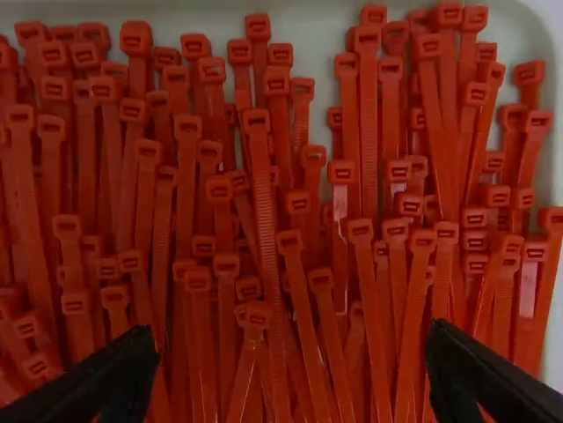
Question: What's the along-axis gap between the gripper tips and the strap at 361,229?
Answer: 1.6 inches.

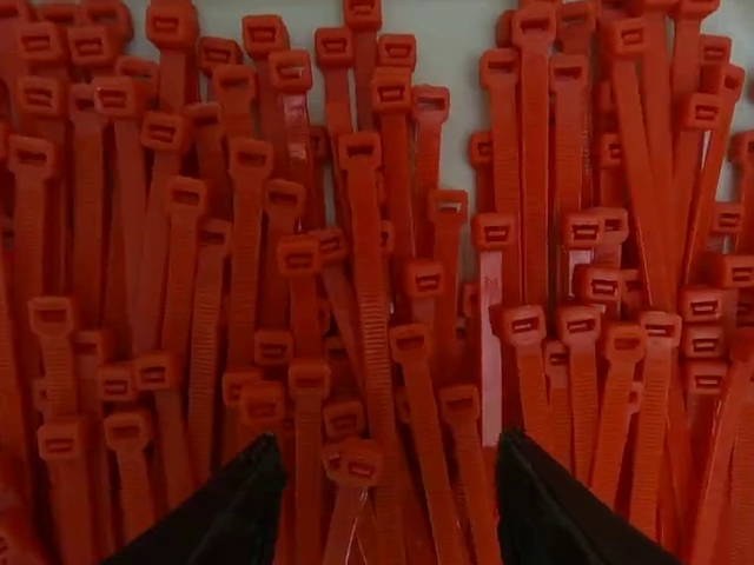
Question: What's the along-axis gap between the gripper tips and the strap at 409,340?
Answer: 0.8 inches.

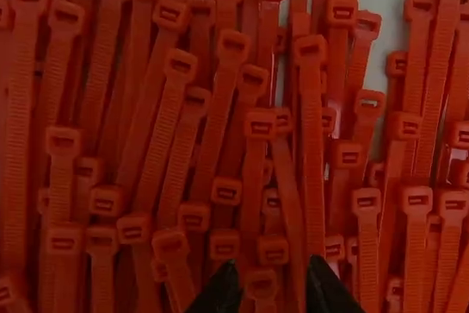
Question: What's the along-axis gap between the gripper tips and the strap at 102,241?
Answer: 0.3 inches.

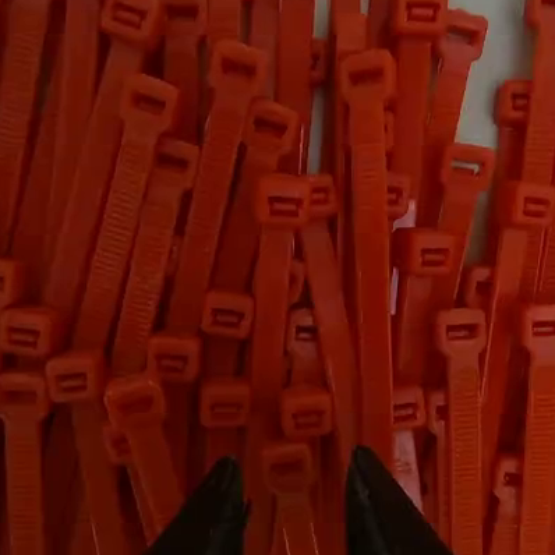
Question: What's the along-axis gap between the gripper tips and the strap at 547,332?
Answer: 0.6 inches.

